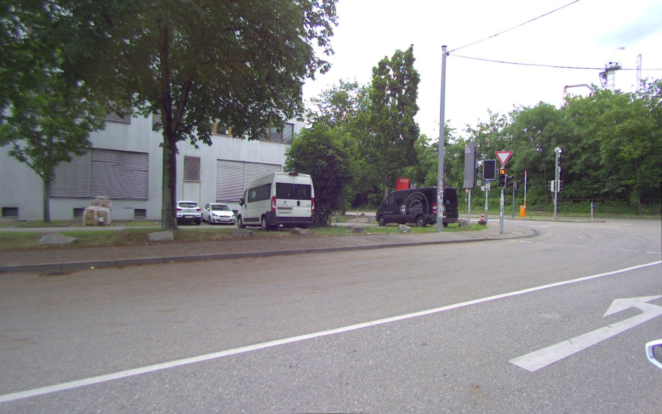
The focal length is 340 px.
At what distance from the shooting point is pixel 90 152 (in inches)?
940

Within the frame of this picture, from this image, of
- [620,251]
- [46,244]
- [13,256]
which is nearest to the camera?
[13,256]

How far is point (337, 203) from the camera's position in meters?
19.3

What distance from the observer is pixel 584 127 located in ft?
113

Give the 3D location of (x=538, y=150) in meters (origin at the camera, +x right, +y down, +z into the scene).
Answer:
(26.69, -7.43, 44.29)

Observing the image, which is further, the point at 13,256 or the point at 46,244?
the point at 46,244

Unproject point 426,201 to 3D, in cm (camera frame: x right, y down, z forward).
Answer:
(526, -40, 1915)

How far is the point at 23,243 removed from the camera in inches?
366

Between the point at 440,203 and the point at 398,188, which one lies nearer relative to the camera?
the point at 440,203

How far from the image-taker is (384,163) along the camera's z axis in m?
27.4

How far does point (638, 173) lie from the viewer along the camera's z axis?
31108 mm

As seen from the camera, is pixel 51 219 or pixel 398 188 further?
pixel 398 188

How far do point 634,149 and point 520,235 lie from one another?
22615 mm

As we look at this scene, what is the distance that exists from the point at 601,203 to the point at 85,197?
154ft

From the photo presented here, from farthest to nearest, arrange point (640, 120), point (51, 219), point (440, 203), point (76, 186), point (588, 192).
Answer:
point (588, 192), point (640, 120), point (76, 186), point (51, 219), point (440, 203)

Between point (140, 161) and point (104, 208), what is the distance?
6153 mm

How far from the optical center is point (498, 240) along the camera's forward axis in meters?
14.0

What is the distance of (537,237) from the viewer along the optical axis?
15155mm

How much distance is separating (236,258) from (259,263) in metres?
0.92

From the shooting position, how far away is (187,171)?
2716 cm

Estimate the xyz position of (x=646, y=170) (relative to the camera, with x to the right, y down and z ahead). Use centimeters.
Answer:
(2827, -340, 3068)

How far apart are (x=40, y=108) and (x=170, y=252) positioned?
15482mm

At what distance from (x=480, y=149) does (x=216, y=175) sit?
40731mm
